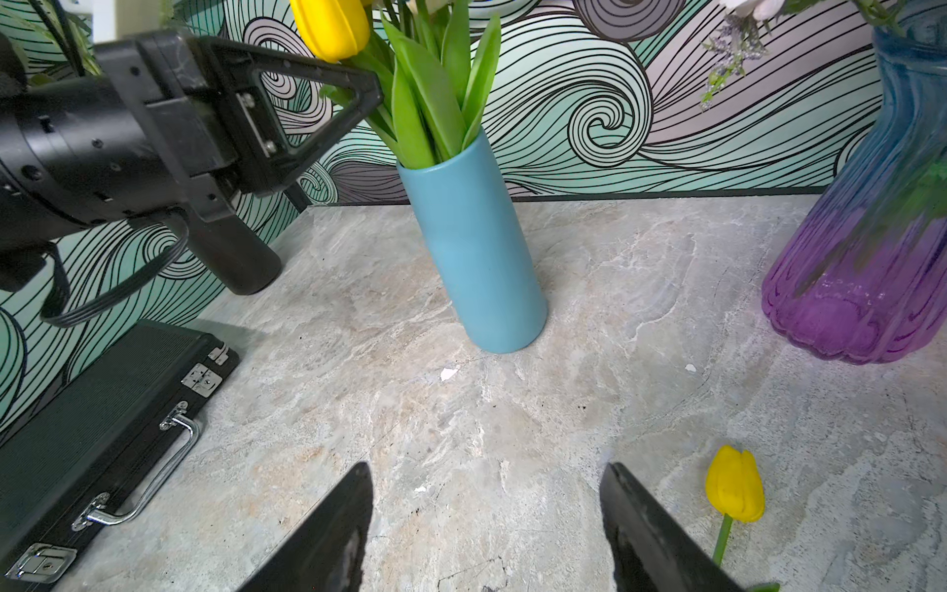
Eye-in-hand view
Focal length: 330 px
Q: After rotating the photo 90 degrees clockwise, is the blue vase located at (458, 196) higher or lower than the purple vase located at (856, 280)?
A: higher
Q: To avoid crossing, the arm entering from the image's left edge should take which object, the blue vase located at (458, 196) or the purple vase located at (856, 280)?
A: the blue vase
